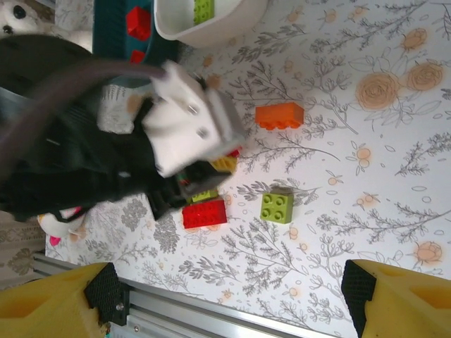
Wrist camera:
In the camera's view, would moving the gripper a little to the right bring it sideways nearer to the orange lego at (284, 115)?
yes

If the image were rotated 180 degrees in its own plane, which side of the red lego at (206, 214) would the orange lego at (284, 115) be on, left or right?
left

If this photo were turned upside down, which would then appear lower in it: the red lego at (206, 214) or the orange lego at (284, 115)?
the orange lego

